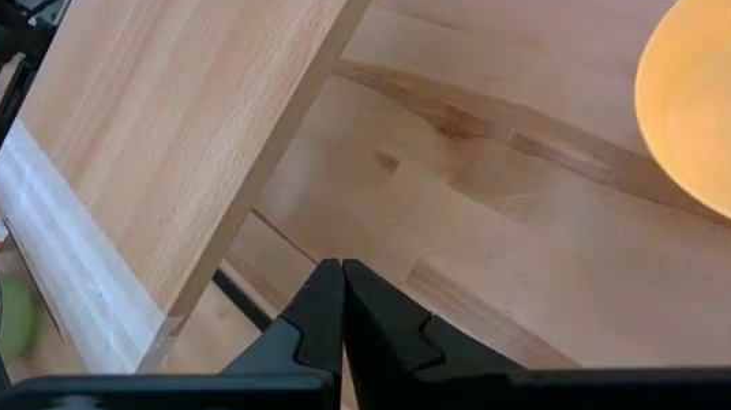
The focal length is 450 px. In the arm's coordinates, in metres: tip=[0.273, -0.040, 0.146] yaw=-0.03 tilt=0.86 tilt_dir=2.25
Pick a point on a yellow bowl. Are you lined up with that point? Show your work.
Yellow bowl: pixel (689, 94)
Going straight down, the gripper lands at: (510, 307)
Gap right in the picture ≈ 0.087 m
Gap up in the picture ≈ 0.091 m
Picture right, in the arm's axes = (cos(yaw), sin(yaw)) = (cos(-0.03), sin(-0.03)) = (1.000, -0.030)
Picture up, in the arm's axes = (-sin(yaw), cos(yaw)) = (0.030, 1.000)
Move = gap right * picture right + gap up * picture up = 0.087 * (1.000, -0.030) + 0.091 * (0.030, 1.000) = (0.090, 0.088) m
Target = tip + move = (0.273, -0.040) + (0.090, 0.088) = (0.363, 0.048) m
Distance to move = sqrt(0.090^2 + 0.088^2) = 0.126 m
Lined up (within 0.02 m)? 0.126 >= 0.02, so no
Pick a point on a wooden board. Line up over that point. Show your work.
Wooden board: pixel (195, 51)
Going straight down, the gripper lands at: (510, 307)
Gap right in the picture ≈ -0.075 m
Gap up in the picture ≈ 0.100 m
Picture right, in the arm's axes = (cos(yaw), sin(yaw)) = (cos(-0.03), sin(-0.03)) = (1.000, -0.030)
Picture up, in the arm's axes = (-sin(yaw), cos(yaw)) = (0.030, 1.000)
Move = gap right * picture right + gap up * picture up = -0.075 * (1.000, -0.030) + 0.100 * (0.030, 1.000) = (-0.072, 0.102) m
Target = tip + move = (0.273, -0.040) + (-0.072, 0.102) = (0.201, 0.062) m
Distance to move = sqrt((-0.072)^2 + 0.102^2) = 0.125 m
Lined up to begin with (within 0.02 m)? 0.125 >= 0.02, so no
